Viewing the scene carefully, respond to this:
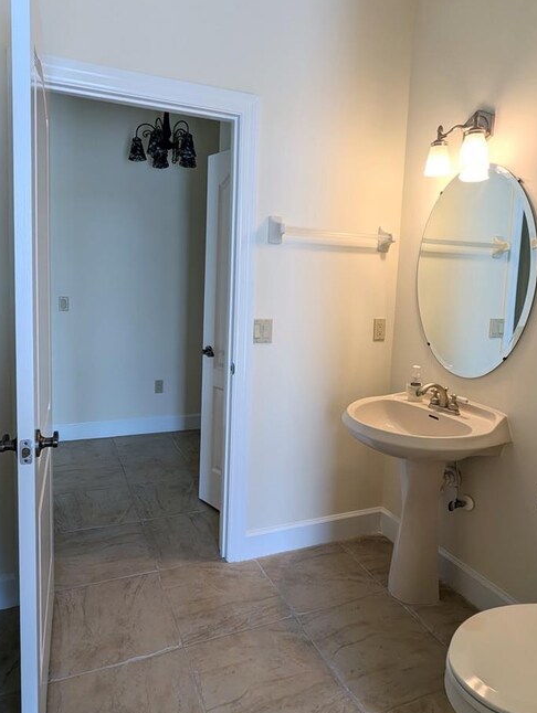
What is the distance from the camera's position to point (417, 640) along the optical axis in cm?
196

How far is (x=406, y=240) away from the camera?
2.42 m

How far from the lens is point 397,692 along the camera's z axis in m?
1.72

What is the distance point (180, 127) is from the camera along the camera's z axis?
11.7ft

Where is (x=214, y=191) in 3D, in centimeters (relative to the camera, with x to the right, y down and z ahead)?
(-30, -93, 263)

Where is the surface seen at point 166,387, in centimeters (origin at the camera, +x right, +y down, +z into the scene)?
(-87, 26, 406)

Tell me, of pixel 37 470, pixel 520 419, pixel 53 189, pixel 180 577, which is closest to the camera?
pixel 37 470

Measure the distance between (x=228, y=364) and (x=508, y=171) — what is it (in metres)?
1.38

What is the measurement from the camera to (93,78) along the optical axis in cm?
169

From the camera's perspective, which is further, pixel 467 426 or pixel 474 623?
pixel 467 426

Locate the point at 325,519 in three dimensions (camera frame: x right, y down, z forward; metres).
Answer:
(0.29, 0.83, 2.56)

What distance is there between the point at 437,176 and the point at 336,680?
2.02m

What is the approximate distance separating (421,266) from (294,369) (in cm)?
78

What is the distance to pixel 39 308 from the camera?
4.26 ft

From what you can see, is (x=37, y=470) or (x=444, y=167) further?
(x=444, y=167)

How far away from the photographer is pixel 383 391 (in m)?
2.59

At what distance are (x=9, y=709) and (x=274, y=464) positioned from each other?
1.32 m

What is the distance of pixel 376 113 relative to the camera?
2286mm

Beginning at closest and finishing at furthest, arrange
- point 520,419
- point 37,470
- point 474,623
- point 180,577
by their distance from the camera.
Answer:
point 37,470 → point 474,623 → point 520,419 → point 180,577

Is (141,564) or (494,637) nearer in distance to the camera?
(494,637)

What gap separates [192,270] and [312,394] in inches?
79.1

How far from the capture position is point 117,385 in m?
3.86

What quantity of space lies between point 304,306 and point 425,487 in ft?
3.07
